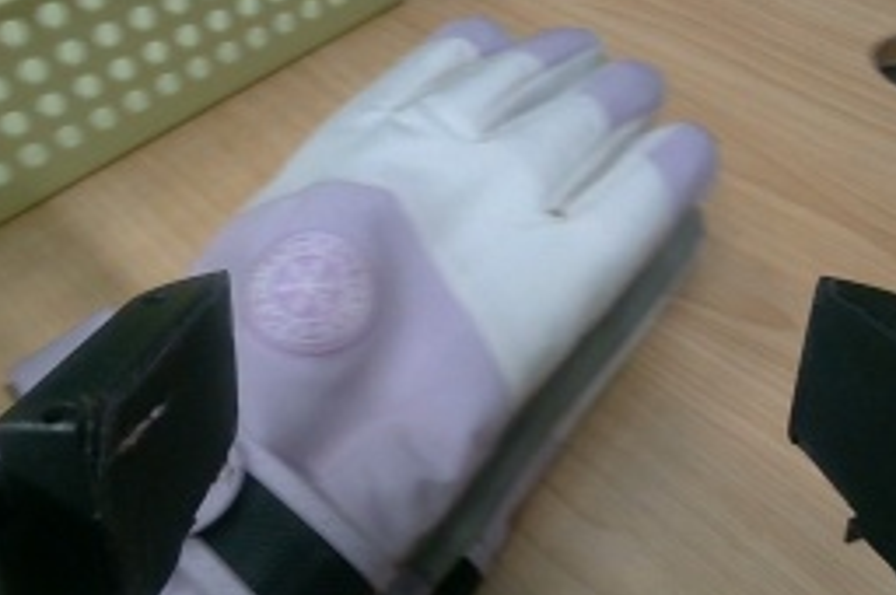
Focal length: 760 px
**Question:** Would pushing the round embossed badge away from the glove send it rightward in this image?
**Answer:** no

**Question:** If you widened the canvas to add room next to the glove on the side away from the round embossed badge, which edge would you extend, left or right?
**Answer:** right

